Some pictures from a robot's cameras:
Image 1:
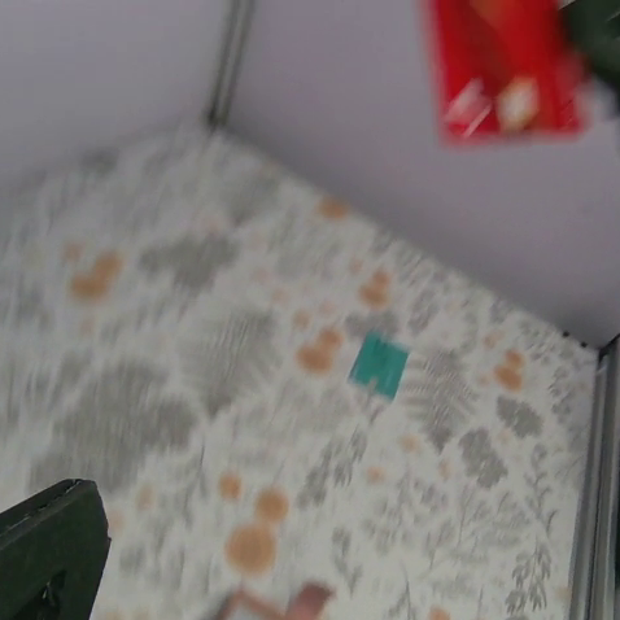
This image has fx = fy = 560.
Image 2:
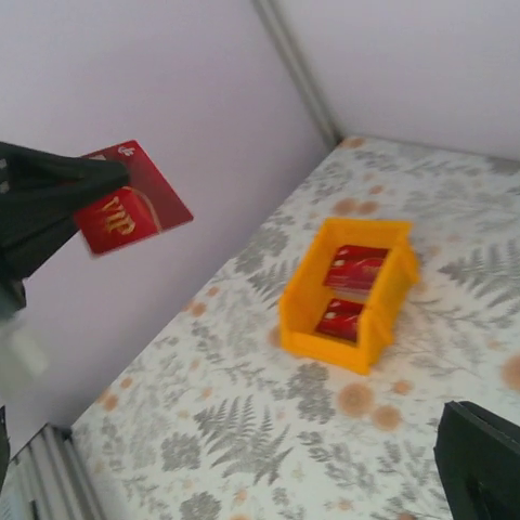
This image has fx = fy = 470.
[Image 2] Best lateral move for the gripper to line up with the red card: left.
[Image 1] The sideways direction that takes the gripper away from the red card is left.
